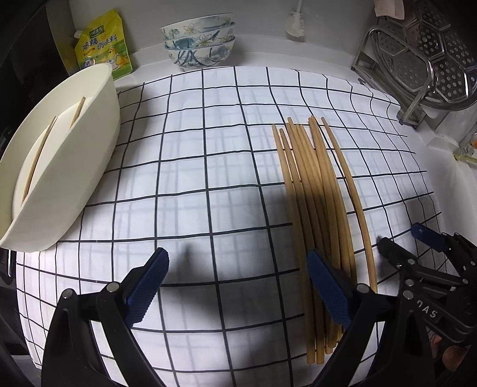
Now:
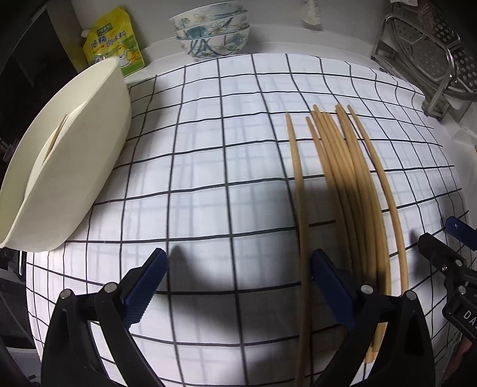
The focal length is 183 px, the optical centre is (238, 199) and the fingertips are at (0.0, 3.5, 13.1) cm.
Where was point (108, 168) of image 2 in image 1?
[100, 172]
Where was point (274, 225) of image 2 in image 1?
[248, 225]
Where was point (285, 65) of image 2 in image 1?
[265, 78]
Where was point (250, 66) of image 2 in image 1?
[232, 78]
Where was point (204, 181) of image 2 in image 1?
[188, 186]
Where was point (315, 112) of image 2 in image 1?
[289, 124]
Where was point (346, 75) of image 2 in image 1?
[322, 88]
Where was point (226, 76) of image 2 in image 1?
[209, 88]
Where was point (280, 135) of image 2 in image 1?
[255, 146]
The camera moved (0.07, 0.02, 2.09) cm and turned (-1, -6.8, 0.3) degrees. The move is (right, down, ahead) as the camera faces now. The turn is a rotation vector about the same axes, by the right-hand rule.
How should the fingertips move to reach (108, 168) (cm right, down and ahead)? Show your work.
Match in image 1: (100, 172)
Lens distortion: too large to triangulate
Estimated depth ≈ 14.0 cm
Right of the camera ≈ -12.4 cm
Down from the camera ≈ -3.0 cm
Offset = (right, down, depth) - fingertips = (-12.4, -3.0, 14.0) - (0.0, 3.5, 13.1) = (-12.4, -6.5, 0.9) cm
Would the fingertips close on that exact spot? no
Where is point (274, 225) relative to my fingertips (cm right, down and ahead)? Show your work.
Match in image 1: (248, 225)
Lens distortion: small
Corrected for the turn = (248, 225) rotated by (1, 6.8, -0.3) degrees = (270, 222)
Shift in x = 270 - 274 = -4 px, too small to triangulate
Estimated depth ≈ 12.5 cm
Right of the camera = (x - centre x) · depth / focal length = (274 - 238) · 12.5 / 183 = 2.5 cm
Down from the camera = (y - centre y) · depth / focal length = (225 - 199) · 12.5 / 183 = 1.8 cm
Offset = (right, down, depth) - fingertips = (2.5, 1.8, 12.5) - (0.0, 3.5, 13.1) = (2.5, -1.7, -0.6) cm
Would the fingertips close on that exact spot? no
